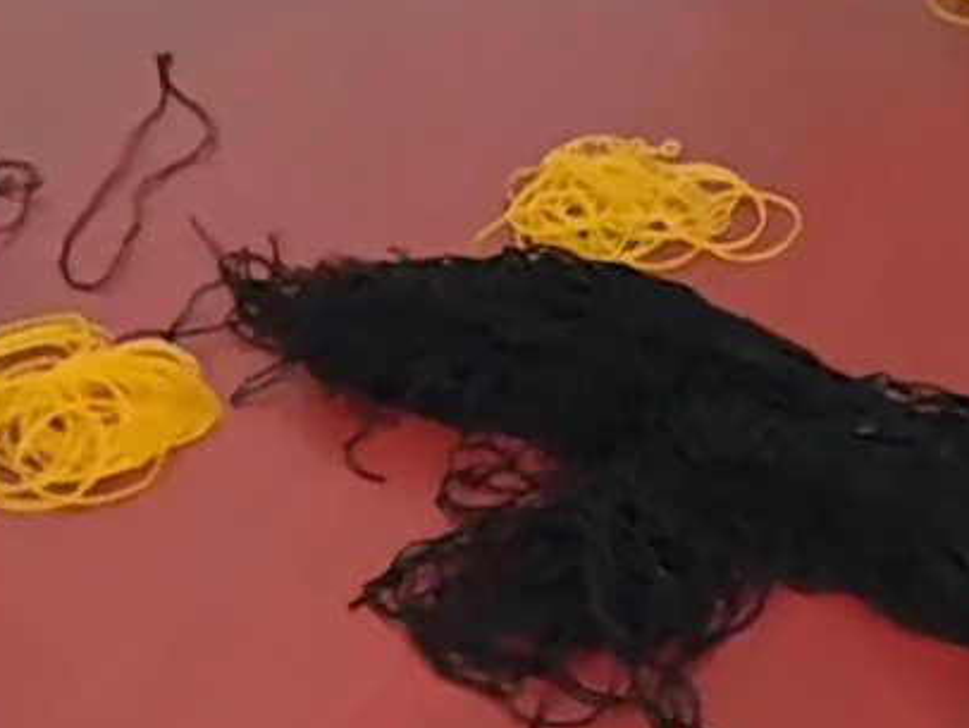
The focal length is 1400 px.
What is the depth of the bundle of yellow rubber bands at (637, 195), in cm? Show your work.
Endpoints: (510, 180), (801, 227)
True size ≈ 12.8 cm
Size in the image = √((801 − 510)² + (227 − 180)²) = 295 px
Depth = focal length × true size ÷ size in the image = 1400 × 12.8 ÷ 295 = 60.7 cm
